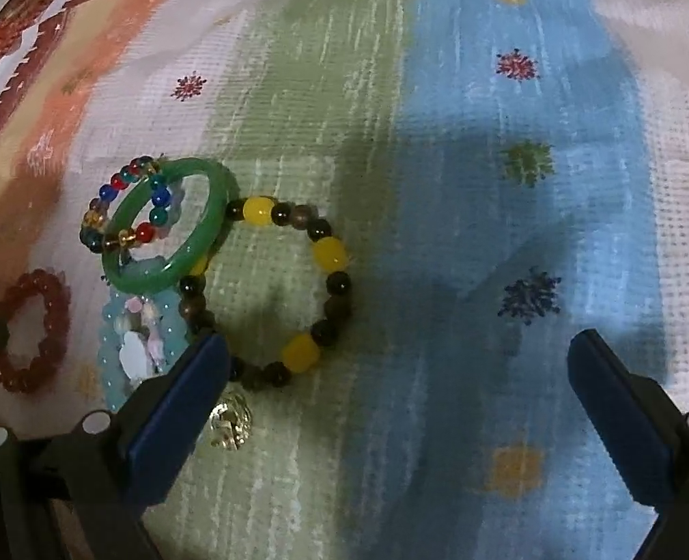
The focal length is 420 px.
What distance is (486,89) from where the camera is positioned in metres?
0.173

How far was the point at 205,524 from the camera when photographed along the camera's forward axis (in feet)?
0.465

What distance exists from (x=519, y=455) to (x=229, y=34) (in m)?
0.283

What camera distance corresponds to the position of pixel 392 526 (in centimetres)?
12.6

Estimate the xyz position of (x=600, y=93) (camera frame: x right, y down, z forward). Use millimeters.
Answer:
(119, -86, 156)

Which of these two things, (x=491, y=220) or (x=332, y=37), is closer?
(x=491, y=220)

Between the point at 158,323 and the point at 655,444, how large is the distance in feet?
0.590

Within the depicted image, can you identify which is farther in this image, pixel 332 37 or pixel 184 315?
pixel 332 37

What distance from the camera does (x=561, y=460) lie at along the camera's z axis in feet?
0.387

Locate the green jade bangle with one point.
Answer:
[169, 226]

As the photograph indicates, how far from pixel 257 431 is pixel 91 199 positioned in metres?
0.168

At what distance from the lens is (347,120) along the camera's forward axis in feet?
0.616

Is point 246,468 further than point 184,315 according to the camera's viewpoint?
No

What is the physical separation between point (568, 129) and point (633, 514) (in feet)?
0.522

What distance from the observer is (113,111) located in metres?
0.238

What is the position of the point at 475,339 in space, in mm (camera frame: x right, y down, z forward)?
(45, 21, 140)

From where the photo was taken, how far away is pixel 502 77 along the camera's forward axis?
17.3 cm

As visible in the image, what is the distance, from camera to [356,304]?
0.516ft
